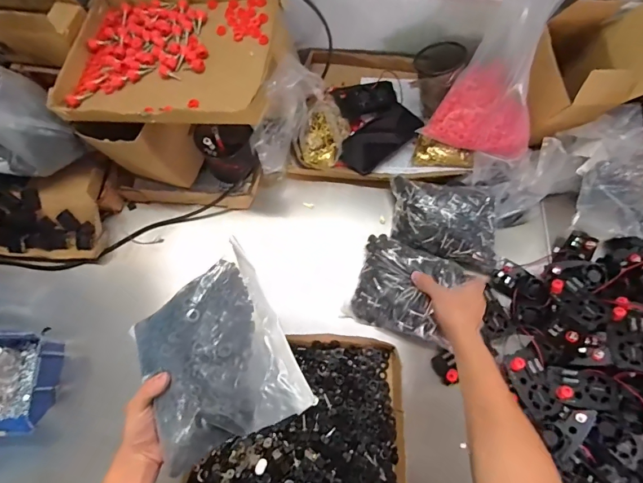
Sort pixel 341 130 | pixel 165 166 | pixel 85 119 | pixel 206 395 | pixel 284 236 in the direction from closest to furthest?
pixel 206 395 → pixel 85 119 → pixel 165 166 → pixel 341 130 → pixel 284 236

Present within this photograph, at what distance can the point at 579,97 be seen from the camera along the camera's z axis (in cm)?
61.0

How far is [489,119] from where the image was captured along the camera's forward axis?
2.130 ft

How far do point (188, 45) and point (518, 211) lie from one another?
605 millimetres

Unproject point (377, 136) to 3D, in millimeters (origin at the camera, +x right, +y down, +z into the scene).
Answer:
(146, -273, 1024)

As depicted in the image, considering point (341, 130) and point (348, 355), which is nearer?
point (348, 355)

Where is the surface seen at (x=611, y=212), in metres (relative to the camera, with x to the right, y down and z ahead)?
(0.515, -0.051, 0.695)

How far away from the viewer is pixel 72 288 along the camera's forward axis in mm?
833

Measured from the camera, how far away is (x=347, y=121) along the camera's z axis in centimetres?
72.2

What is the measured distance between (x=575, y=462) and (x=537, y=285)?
0.872ft

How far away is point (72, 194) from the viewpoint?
66.1cm

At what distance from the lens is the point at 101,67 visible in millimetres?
604

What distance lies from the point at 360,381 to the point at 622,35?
703mm

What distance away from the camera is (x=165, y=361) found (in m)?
0.464

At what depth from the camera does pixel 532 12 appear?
552 millimetres

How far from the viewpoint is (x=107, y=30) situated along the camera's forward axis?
0.630 metres

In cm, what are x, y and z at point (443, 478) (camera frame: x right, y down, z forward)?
(19.9, 38.7, 64.2)

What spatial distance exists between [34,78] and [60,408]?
0.584 m

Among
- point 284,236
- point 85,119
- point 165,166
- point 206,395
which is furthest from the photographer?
point 284,236

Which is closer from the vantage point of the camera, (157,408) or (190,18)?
(157,408)

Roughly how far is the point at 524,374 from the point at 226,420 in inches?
17.81

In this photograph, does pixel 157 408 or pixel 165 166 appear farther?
pixel 165 166

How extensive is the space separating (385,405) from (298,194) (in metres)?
0.435
